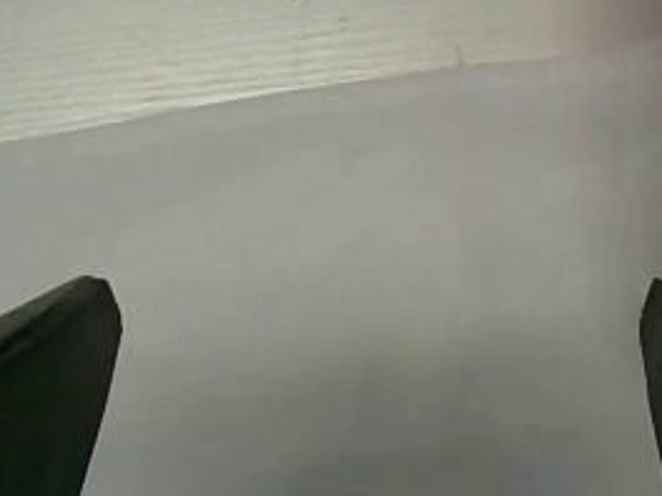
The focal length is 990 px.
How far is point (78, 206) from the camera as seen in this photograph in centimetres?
27.5

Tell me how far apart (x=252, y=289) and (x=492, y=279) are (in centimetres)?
6.7

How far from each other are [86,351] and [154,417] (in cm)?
13.6

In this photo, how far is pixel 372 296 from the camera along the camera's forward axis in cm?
27.4

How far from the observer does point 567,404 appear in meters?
0.273

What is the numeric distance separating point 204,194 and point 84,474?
0.456 ft

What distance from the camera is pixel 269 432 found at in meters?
0.273

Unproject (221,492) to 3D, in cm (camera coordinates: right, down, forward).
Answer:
(-2.9, 6.6, 27.3)

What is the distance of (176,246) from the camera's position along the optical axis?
0.274 m

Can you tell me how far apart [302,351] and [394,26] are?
9.5 cm

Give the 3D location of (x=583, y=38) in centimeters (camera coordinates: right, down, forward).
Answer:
(7.3, -6.0, 27.5)

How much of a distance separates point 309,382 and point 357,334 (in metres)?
0.018

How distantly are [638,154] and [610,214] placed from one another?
1.9cm

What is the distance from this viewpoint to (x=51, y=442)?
0.130m

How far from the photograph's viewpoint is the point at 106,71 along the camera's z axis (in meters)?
0.275

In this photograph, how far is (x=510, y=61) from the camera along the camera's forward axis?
27.5cm

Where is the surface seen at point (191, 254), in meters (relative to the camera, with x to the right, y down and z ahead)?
(-0.038, 0.001, 0.274)

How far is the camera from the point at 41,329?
0.126 m
